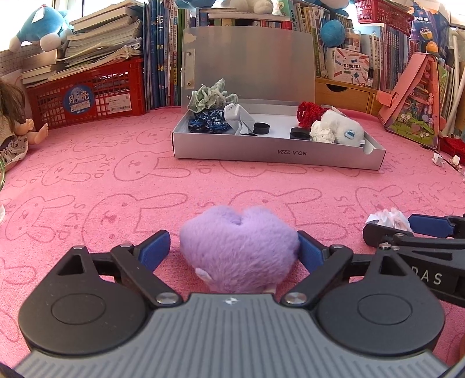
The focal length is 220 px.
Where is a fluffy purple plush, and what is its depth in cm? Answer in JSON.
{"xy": [238, 247], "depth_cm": 11.2}
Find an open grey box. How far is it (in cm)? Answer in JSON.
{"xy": [276, 153], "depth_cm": 25.7}
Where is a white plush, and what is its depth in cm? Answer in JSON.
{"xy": [346, 129], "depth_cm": 28.2}
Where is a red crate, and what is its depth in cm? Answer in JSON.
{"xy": [87, 99], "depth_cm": 42.4}
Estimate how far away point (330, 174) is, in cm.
25.0
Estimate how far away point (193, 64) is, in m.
0.429
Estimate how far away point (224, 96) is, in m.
0.359
